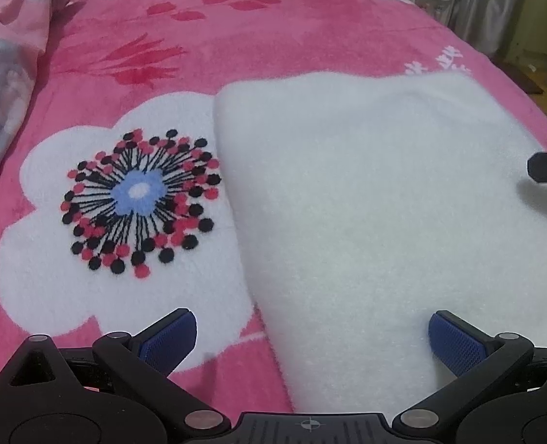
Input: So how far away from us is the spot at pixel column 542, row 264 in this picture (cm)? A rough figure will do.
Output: Around 15 centimetres.
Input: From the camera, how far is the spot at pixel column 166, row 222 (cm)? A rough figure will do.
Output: Around 23 centimetres.
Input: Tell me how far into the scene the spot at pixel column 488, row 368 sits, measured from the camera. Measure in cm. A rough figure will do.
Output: Around 7 centimetres.
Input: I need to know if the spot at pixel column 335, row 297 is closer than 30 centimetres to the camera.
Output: Yes.
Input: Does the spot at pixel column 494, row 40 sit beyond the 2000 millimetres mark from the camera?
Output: No.
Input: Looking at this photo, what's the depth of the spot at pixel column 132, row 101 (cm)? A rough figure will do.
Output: Around 31 centimetres.
